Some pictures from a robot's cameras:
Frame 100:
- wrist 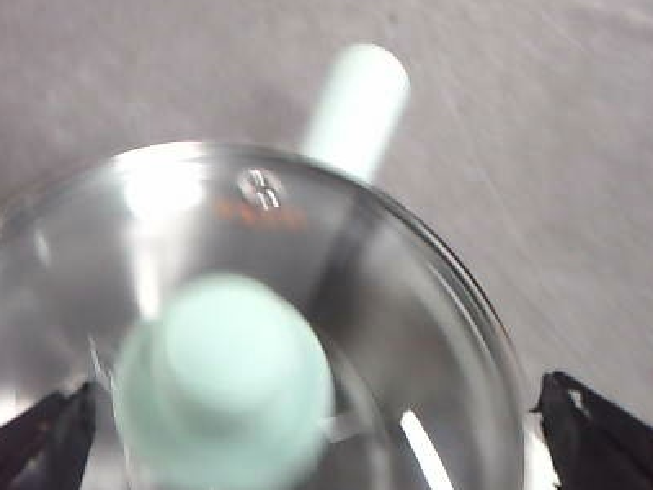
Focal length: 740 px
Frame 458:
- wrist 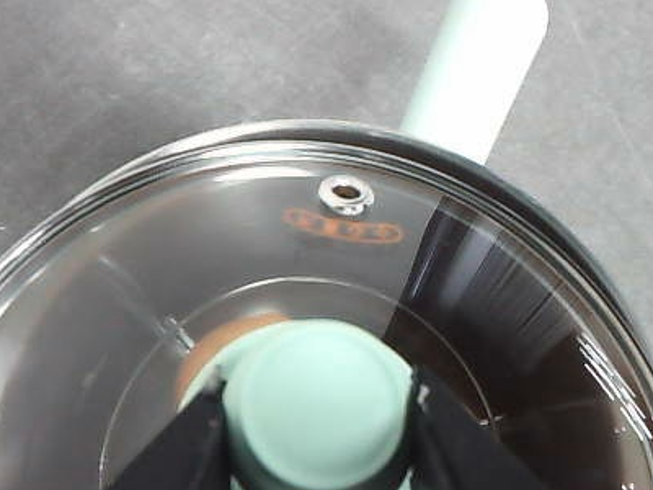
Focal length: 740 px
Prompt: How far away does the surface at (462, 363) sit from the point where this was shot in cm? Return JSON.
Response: {"estimate_cm": 19.6}

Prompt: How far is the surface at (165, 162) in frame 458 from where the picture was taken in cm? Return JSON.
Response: {"estimate_cm": 17.4}

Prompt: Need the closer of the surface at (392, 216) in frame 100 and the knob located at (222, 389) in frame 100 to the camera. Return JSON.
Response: {"estimate": "knob located at (222, 389) in frame 100"}

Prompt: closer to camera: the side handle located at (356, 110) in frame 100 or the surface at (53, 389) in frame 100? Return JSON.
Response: {"estimate": "surface at (53, 389) in frame 100"}

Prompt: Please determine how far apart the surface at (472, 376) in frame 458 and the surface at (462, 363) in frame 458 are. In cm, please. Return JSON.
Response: {"estimate_cm": 0.4}

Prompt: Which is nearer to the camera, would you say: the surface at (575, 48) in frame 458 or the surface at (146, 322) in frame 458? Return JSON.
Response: {"estimate": "surface at (146, 322) in frame 458"}

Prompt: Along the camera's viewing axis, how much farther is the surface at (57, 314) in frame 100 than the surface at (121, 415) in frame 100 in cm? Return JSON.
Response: {"estimate_cm": 4.2}

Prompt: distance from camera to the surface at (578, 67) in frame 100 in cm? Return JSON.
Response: {"estimate_cm": 47.0}

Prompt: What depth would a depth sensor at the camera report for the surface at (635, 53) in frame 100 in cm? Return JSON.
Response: {"estimate_cm": 48.4}

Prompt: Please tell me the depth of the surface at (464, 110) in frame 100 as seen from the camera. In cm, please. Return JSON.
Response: {"estimate_cm": 43.9}

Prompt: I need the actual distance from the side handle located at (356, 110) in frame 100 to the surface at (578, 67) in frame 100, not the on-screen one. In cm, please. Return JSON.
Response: {"estimate_cm": 25.3}

